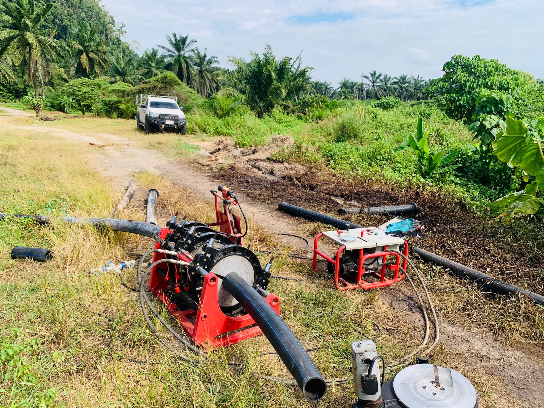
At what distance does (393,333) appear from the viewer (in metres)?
3.29

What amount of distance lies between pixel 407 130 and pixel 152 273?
12.9 metres

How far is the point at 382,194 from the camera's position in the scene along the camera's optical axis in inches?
292

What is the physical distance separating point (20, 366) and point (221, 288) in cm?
138

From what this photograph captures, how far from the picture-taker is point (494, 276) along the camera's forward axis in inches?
162

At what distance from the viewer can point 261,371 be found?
106 inches

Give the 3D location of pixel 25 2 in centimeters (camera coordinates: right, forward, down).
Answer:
(-1984, 3003, -1625)

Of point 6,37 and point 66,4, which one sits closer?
point 6,37

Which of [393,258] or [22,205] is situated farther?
[22,205]

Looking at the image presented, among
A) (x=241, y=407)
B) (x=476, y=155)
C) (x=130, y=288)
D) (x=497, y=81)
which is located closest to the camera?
(x=241, y=407)

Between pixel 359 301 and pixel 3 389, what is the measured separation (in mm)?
2848

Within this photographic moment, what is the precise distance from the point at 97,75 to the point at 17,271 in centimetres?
4582

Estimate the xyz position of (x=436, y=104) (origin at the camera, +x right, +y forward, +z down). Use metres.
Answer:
(9.35, 21.22, -5.65)

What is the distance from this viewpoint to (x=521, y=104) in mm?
11695

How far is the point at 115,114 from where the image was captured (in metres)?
29.5

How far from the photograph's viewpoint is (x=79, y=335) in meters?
2.93

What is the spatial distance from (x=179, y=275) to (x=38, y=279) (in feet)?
4.98

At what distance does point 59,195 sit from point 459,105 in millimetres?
15075

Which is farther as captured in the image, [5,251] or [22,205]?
[22,205]

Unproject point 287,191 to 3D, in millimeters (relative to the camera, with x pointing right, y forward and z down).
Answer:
(334, 8305, -287)

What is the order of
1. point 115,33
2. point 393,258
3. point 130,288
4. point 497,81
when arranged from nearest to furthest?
point 130,288, point 393,258, point 497,81, point 115,33

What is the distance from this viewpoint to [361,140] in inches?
527

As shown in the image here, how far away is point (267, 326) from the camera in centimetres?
235
